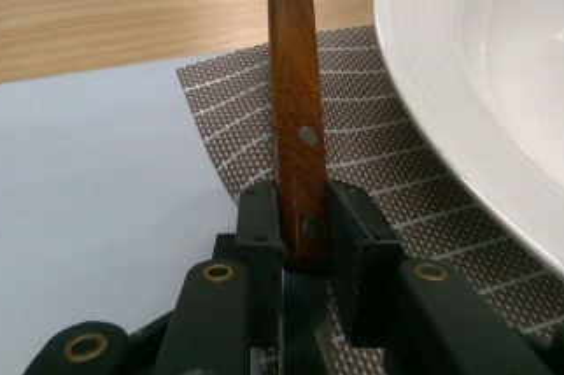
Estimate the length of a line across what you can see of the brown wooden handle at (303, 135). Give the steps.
Actual size ≈ 1.3 cm
Opposite edges: (276, 137), (323, 134)
Apparent size = √((323 − 276)² + (137 − 134)²) = 47 px
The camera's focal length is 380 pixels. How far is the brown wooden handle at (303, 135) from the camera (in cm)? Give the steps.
Depth = focal length × actual size ÷ apparent size = 380 × 1.3 ÷ 47 = 10.5 cm
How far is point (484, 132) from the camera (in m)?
0.097
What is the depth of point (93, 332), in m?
0.060
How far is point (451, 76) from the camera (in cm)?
10.7
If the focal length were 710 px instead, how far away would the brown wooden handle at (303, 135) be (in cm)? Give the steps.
Depth = focal length × actual size ÷ apparent size = 710 × 1.3 ÷ 47 = 19.6 cm
